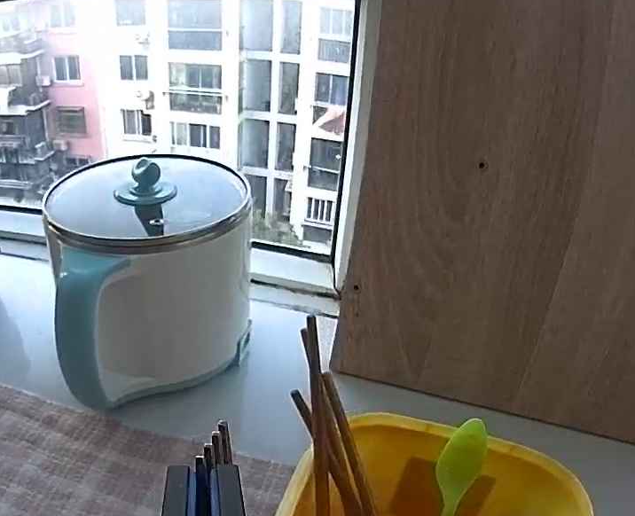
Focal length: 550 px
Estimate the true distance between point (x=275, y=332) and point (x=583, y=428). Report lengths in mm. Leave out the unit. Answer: 313
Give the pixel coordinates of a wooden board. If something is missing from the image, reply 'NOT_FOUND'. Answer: (x=603, y=212)
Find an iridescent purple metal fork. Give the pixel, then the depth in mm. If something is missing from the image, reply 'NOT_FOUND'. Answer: NOT_FOUND
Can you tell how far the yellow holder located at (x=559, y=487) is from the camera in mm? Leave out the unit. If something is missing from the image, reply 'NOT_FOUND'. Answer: 234
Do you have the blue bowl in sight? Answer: no
